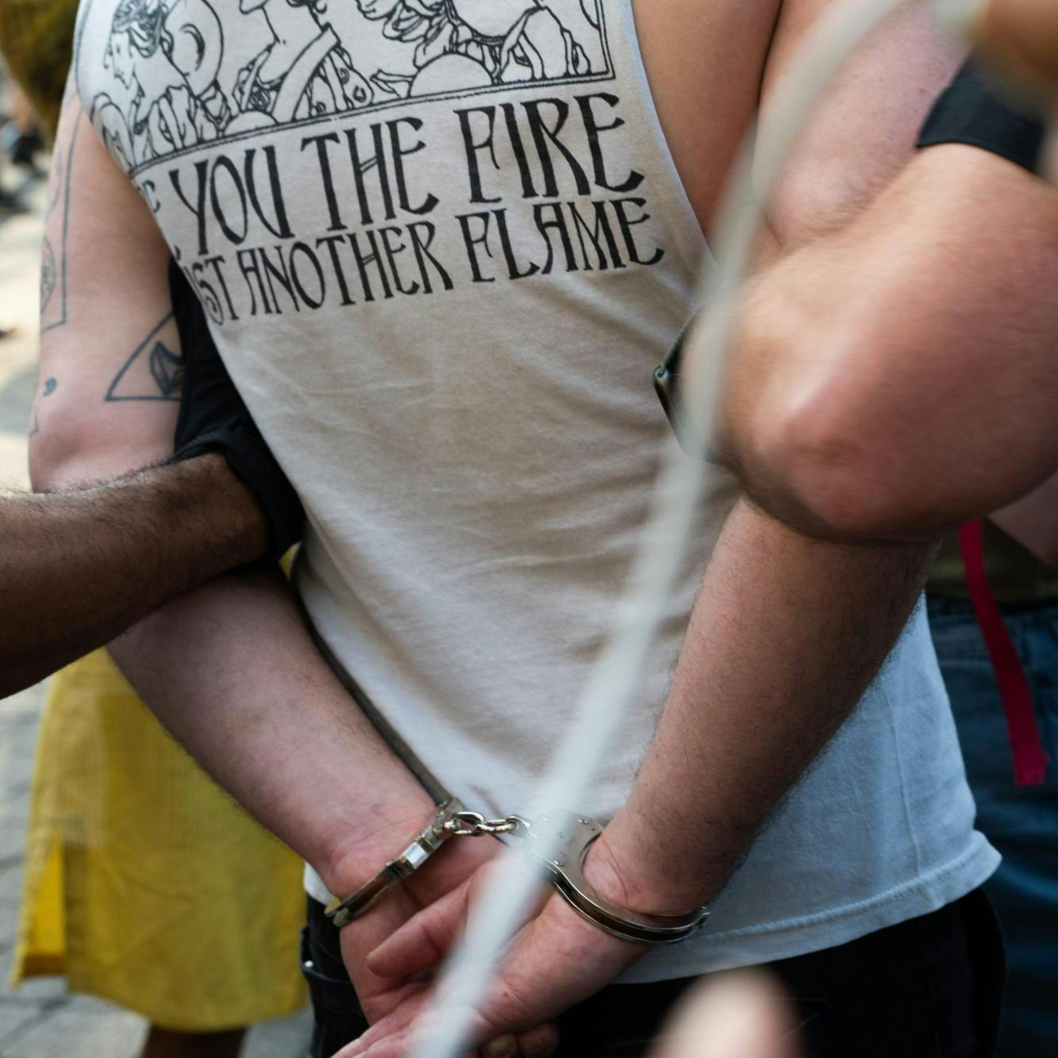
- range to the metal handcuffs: 1.19 meters
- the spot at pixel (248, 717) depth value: 1.31 meters
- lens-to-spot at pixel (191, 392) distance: 1.39 meters
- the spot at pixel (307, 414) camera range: 1.30 meters
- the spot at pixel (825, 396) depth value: 0.93 meters
